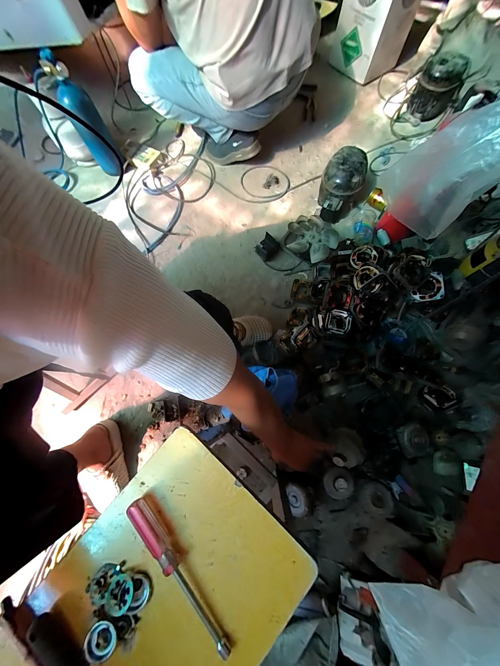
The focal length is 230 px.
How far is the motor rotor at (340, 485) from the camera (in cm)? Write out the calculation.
Edge pixels: (338, 467), (338, 500)
Physical span ≈ 8.9 cm
Apparent span = 500 − 467 = 33 px
Distance from the camera = focal length × physical span / apparent span = 230 × 8.9 / 33 = 62.0 cm
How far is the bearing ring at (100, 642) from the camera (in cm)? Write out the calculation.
Edge pixels: (100, 620), (100, 663)
Physical span ≈ 4.7 cm
Apparent span = 663 − 620 = 43 px
Distance from the camera = focal length × physical span / apparent span = 230 × 4.7 / 43 = 25.1 cm
